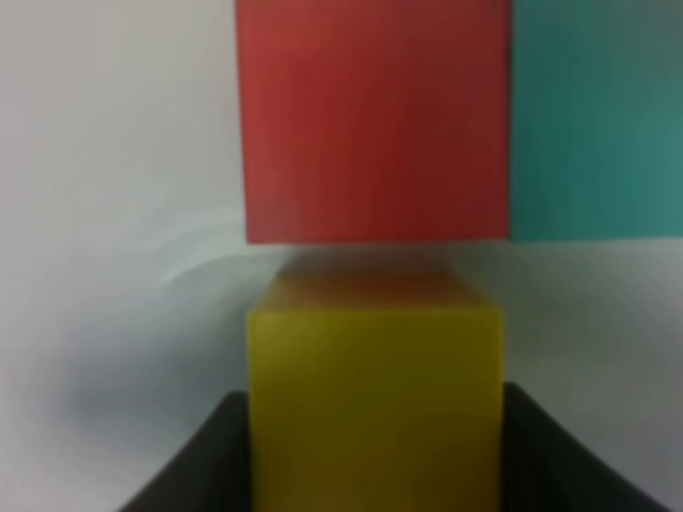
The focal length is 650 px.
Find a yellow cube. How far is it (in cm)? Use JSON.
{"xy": [375, 404], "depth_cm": 10.0}
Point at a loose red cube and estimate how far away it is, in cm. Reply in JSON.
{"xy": [375, 118], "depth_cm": 10.1}
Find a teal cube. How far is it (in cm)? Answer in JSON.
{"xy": [598, 118], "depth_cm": 10.0}
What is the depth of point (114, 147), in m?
0.13
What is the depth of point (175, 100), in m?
0.13
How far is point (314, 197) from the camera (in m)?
0.10
